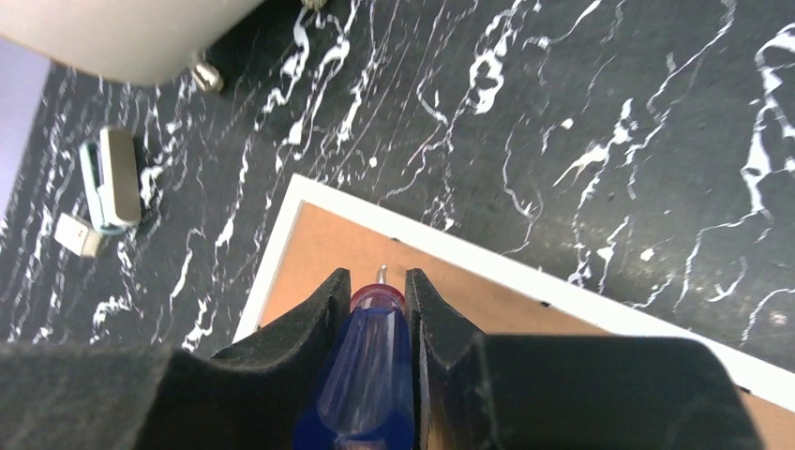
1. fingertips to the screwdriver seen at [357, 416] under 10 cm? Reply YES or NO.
YES.
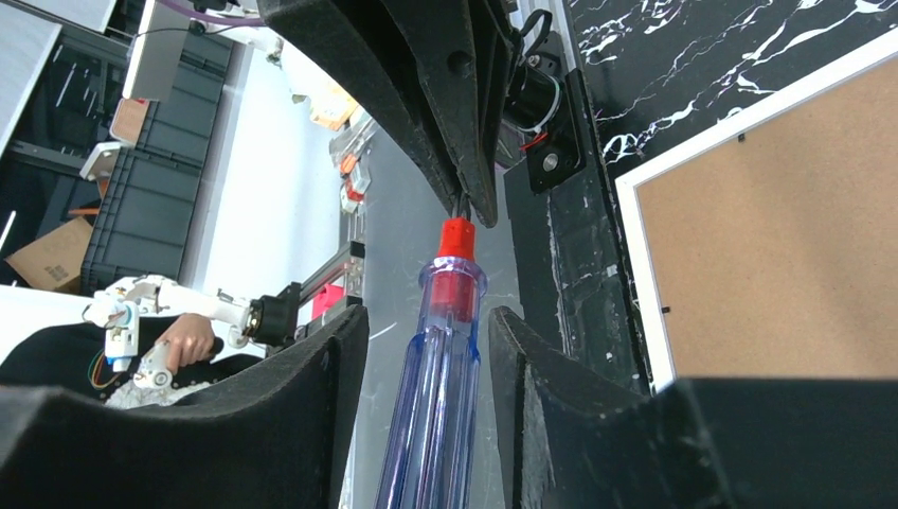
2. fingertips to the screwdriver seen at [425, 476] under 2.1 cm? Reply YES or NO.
NO.
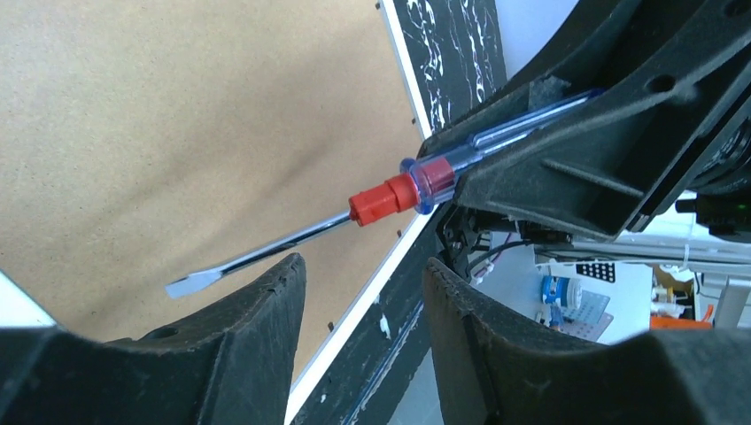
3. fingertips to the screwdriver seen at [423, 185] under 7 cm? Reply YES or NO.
YES.
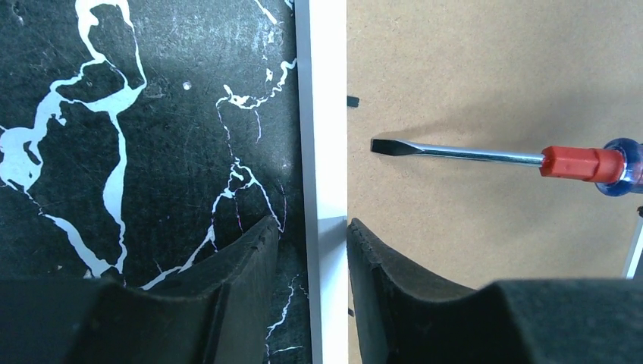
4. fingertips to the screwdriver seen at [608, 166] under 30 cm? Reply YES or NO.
YES.
